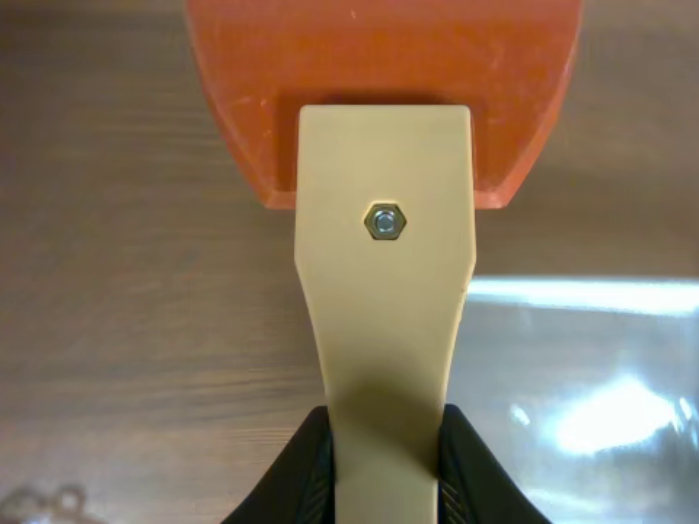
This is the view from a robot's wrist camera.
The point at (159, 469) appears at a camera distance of thirty-two centimetres.
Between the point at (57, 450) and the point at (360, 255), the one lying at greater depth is the point at (57, 450).
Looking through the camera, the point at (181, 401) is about thirty-two centimetres away.
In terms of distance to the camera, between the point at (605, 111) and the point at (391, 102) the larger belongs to the point at (605, 111).
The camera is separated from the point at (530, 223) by thirty-two centimetres.
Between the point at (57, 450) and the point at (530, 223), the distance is thirty-five centimetres.
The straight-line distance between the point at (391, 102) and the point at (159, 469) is thirty-one centimetres.
